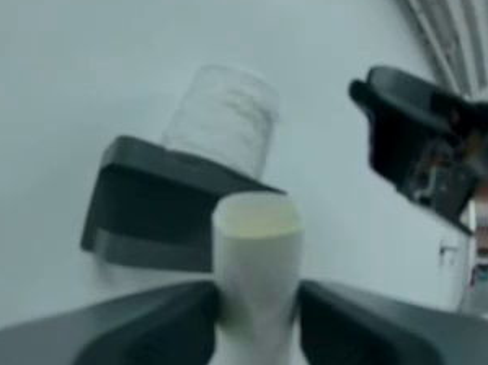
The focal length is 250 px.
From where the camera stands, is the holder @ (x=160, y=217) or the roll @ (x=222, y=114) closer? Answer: The roll, I think.
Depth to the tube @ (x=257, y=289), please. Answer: 84 millimetres, roughly.
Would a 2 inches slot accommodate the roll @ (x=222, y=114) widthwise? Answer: Nope
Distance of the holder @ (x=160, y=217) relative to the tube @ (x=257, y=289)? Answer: ~191 millimetres
